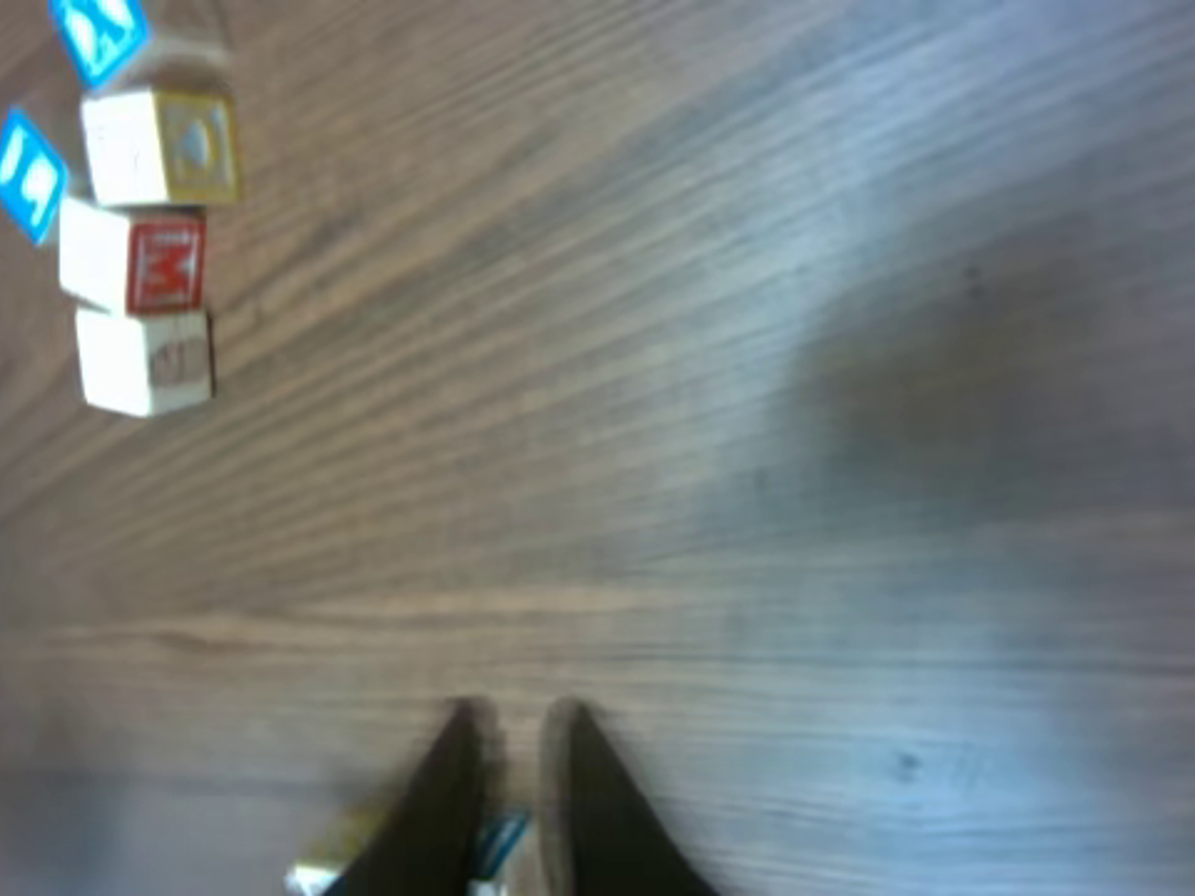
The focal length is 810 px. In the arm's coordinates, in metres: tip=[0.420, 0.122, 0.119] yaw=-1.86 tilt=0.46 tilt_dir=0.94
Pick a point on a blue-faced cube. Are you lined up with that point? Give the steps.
Blue-faced cube: pixel (31, 175)
Spot straight below the gripper: (732, 460)
Gap right in the image ≈ -0.216 m
Gap up in the image ≈ 0.070 m
Image right, in the arm's axes = (cos(yaw), sin(yaw)) = (cos(-1.86), sin(-1.86)) = (-0.285, -0.958)
Image up, in the arm's axes = (-sin(yaw), cos(yaw)) = (0.958, -0.285)
Move = gap right × image right + gap up × image up = -0.216 × (-0.285, -0.958) + 0.070 × (0.958, -0.285) = (0.129, 0.187) m
Target = tip + move = (0.420, 0.122) + (0.129, 0.187) = (0.549, 0.309) m
Length of the move = √(0.129² + 0.187²) = 0.227 m
Lined up (within 0.02 m)? 0.227 ≥ 0.02, so no
